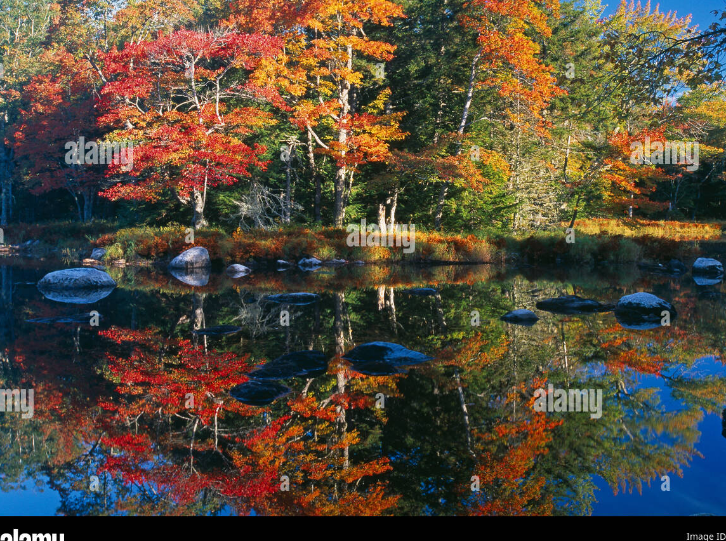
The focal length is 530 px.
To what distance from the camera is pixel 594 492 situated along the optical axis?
3440 millimetres

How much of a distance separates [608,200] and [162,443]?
3130 centimetres

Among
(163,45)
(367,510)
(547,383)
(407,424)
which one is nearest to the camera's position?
(367,510)

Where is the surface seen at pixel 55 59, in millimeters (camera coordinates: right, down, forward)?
(-17076, -11734, 29755)

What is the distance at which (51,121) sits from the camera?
29267mm

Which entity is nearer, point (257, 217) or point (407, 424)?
point (407, 424)

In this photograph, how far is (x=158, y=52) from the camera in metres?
20.4

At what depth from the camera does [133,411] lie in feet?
16.1

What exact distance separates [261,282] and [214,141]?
7952 mm

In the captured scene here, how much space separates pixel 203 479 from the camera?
3.63 meters

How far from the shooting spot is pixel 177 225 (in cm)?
2369

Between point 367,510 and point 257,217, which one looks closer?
point 367,510

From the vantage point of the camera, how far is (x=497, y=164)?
22.0 m

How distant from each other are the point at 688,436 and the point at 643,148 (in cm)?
2618

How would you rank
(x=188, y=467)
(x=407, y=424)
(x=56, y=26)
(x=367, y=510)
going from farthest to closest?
1. (x=56, y=26)
2. (x=407, y=424)
3. (x=188, y=467)
4. (x=367, y=510)

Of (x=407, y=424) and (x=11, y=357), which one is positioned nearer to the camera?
(x=407, y=424)

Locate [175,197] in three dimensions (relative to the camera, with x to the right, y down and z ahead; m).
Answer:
(-8.51, -3.30, 24.20)

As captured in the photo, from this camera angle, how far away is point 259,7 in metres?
22.7

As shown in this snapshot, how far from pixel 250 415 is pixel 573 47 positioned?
1317 inches

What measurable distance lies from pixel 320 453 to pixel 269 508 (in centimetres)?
76

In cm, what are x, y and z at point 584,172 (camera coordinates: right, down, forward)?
(1207, -534, 2825)

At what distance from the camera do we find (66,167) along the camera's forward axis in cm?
3149

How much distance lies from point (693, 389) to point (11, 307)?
39.1ft
